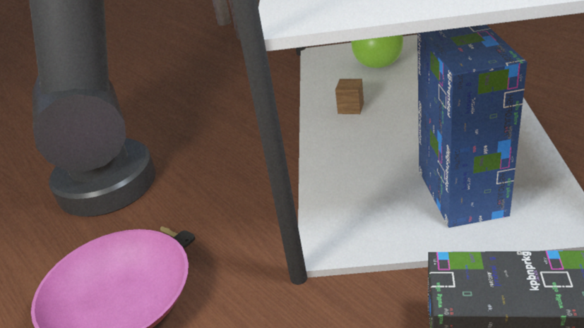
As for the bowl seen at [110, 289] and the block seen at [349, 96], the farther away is the block.
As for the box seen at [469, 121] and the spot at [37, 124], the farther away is the spot at [37, 124].
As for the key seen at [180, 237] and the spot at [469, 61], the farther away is the key seen at [180, 237].
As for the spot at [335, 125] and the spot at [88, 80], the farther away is the spot at [335, 125].
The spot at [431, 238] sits 551 mm from the camera.
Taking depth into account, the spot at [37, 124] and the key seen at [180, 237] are 190 mm apart.
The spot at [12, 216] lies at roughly 695 mm from the camera.
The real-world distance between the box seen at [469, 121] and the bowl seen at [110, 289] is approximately 379 mm.
